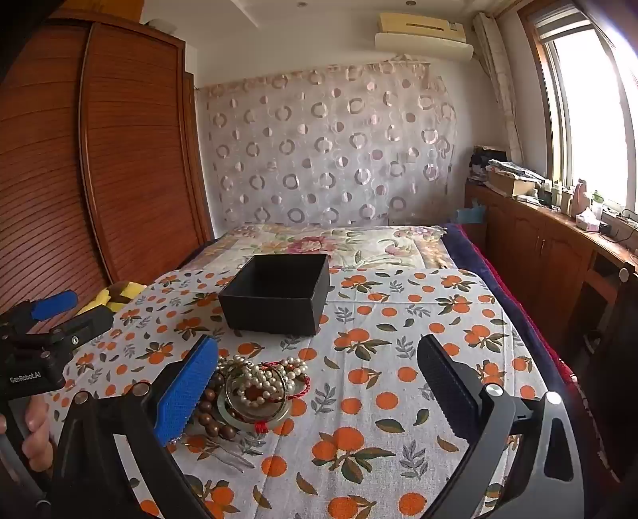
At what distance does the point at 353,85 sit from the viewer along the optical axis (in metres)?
1.643

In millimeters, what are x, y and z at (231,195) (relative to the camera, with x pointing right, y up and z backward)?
(-833, 723, -2216)

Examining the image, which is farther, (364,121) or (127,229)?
(364,121)

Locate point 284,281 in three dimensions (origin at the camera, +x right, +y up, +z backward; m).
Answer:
(-0.054, -0.019, -0.403)

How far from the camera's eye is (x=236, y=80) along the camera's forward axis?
170.4cm

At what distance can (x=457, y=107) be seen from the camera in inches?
61.24

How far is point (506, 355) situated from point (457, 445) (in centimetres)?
13.8

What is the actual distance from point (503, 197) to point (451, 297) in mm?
1547

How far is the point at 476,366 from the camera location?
21.6cm

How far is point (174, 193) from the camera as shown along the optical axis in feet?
3.716

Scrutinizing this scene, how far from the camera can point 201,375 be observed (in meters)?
0.086

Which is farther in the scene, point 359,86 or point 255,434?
point 359,86

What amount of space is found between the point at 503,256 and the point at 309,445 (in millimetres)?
1791

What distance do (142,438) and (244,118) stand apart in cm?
239.8

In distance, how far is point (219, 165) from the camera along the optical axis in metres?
2.089

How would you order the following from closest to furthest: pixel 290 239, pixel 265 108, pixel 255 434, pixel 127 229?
pixel 255 434 → pixel 127 229 → pixel 290 239 → pixel 265 108

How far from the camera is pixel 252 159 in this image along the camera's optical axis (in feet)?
6.715
